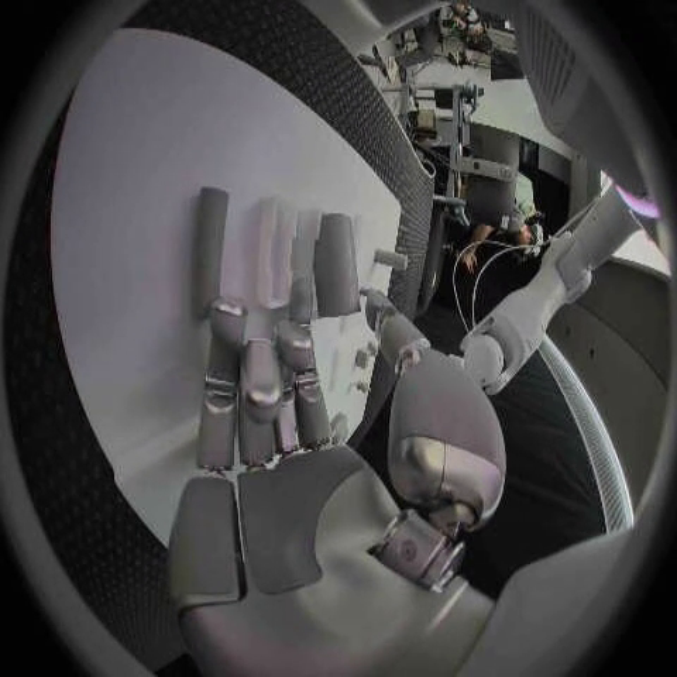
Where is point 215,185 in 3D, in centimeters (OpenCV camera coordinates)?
(-6.0, -6.2, 7.4)

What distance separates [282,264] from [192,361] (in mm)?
72

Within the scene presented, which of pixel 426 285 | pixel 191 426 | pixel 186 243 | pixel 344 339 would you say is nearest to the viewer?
pixel 186 243

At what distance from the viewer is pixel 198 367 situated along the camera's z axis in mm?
94

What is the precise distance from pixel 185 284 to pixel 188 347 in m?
0.028

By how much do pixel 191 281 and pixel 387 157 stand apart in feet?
0.890

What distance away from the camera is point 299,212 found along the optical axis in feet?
0.399

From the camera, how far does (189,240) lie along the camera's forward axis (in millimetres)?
73

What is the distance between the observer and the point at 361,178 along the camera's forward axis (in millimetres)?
174

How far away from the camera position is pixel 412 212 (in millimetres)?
360

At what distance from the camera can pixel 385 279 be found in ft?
0.987

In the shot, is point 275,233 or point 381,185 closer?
point 275,233

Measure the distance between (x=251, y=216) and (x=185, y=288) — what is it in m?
0.049

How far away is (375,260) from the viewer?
236 mm

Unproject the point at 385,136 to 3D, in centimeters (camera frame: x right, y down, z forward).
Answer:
(7.2, -22.0, 19.9)

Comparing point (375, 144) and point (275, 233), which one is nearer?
point (275, 233)

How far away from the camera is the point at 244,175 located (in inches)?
3.33

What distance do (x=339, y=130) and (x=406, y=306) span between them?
16.59 inches

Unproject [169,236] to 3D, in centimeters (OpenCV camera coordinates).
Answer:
(-7.6, -3.8, 6.4)

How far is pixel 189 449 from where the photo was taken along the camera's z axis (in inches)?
3.79

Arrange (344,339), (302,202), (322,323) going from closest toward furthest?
1. (302,202)
2. (322,323)
3. (344,339)

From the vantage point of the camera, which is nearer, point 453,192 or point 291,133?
point 291,133
